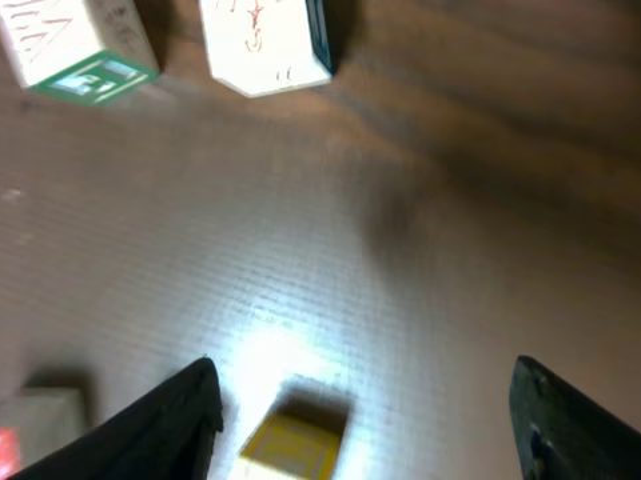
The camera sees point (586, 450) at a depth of 6 centimeters.
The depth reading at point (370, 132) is 15 centimeters.
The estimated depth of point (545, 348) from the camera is 14 centimeters.
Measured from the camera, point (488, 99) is 14 centimeters away.
